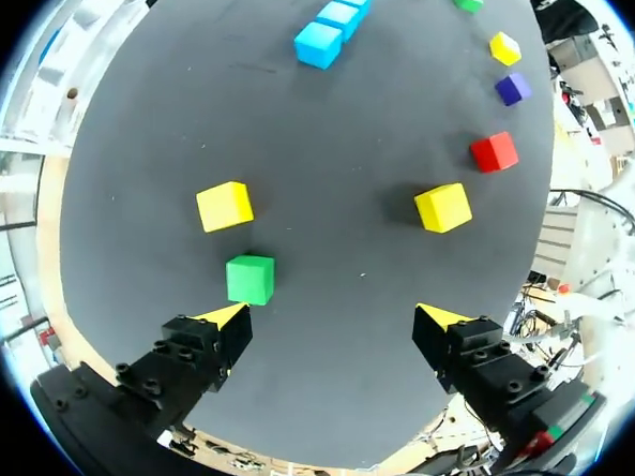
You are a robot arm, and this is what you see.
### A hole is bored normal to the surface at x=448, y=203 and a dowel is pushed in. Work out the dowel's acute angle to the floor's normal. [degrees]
Roughly 2°

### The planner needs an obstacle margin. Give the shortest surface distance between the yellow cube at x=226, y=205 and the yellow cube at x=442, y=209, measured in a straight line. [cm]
Roughly 12.6 cm

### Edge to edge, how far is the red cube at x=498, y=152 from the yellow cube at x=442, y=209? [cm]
Roughly 4.7 cm

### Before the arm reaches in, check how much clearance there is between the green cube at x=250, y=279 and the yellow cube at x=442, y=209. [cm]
Roughly 12.0 cm

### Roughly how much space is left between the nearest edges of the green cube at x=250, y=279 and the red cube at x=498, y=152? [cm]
Roughly 20.1 cm

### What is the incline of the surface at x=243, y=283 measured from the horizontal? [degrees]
Roughly 2°

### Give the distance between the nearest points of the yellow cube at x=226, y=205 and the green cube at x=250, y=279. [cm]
Roughly 2.3 cm

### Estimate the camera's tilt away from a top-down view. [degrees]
Roughly 7°

